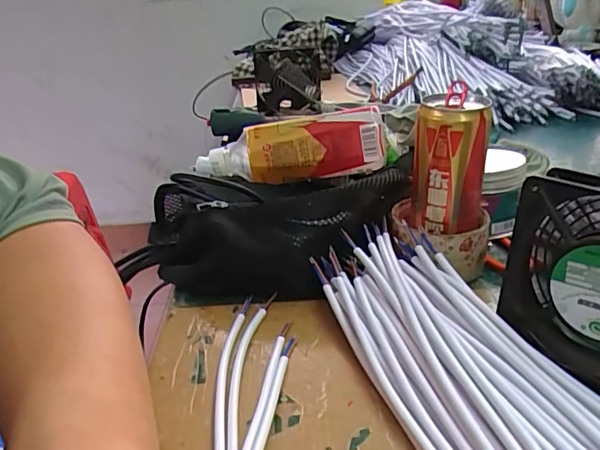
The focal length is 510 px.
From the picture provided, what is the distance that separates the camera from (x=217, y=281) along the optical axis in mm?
437

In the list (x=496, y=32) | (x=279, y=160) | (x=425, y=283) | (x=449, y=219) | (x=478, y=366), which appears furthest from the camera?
(x=496, y=32)

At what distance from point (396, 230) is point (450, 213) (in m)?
0.049

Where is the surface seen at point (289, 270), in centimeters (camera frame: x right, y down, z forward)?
(-0.8, 3.7, 41.8)

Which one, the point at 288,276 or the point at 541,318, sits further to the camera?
the point at 288,276

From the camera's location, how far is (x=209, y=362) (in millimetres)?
358

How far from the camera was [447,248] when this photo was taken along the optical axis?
417 mm

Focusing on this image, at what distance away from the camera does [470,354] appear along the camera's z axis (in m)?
0.314

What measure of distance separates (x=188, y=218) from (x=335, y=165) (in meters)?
0.155

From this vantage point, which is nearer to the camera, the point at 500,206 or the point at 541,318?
the point at 541,318

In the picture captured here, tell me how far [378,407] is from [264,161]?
289mm

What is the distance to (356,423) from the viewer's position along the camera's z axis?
0.304 meters

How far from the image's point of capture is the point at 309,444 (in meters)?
0.293

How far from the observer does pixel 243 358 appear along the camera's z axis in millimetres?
359

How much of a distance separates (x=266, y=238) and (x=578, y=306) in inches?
8.90

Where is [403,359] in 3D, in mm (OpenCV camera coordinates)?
(66, 87, 330)

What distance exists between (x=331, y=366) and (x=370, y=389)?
35 millimetres

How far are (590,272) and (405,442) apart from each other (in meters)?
0.150

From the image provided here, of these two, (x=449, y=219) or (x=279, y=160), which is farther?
(x=279, y=160)

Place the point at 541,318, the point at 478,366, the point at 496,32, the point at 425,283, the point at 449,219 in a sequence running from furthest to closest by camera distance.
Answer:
the point at 496,32 > the point at 449,219 > the point at 425,283 > the point at 541,318 > the point at 478,366

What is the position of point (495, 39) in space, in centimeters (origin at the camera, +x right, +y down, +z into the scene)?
(39.3, -37.3, 103.5)

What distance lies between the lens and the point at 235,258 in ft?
1.391

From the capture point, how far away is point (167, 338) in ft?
1.266
